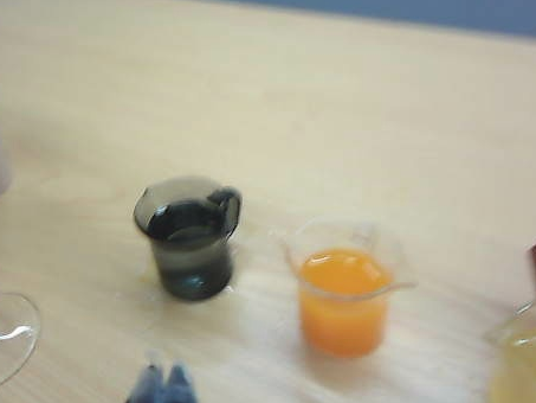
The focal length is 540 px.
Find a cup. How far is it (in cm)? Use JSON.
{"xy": [188, 215], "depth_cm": 36.1}
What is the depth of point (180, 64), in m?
0.610
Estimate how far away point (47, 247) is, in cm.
40.6
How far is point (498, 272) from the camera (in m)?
0.339
